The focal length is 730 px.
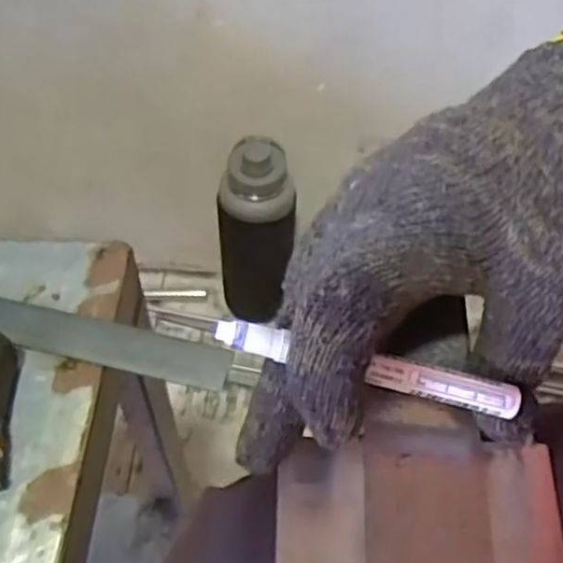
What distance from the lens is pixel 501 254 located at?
23.6 centimetres

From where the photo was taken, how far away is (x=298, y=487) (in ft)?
0.841

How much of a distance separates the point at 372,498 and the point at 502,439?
5.4 centimetres

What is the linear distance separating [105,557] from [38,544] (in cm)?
40.6

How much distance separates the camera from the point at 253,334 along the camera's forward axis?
0.772 feet

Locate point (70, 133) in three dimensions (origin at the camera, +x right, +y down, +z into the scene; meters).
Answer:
(-0.256, -0.179, 0.900)

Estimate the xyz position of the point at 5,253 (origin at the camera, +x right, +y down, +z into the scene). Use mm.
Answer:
(-155, -16, 416)

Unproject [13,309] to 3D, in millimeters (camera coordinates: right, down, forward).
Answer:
(-141, 15, 389)

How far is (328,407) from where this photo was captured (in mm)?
222

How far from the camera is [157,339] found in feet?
1.241

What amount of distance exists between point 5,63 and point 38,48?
0.048 metres

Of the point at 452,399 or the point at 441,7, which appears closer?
the point at 452,399

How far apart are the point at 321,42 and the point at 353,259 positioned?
0.614m

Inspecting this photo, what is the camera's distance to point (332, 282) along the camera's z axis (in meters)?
0.218

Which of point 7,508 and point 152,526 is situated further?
point 152,526

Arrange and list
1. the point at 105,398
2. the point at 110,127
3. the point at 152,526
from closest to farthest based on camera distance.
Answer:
the point at 105,398
the point at 152,526
the point at 110,127

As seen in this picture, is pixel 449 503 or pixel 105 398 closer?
pixel 449 503

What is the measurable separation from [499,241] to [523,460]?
0.087 m

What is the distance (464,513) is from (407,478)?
0.074ft

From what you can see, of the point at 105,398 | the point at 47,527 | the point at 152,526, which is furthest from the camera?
the point at 152,526

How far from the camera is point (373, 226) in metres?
0.231

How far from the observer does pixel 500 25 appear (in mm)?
775

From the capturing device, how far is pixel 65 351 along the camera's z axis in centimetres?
37.8
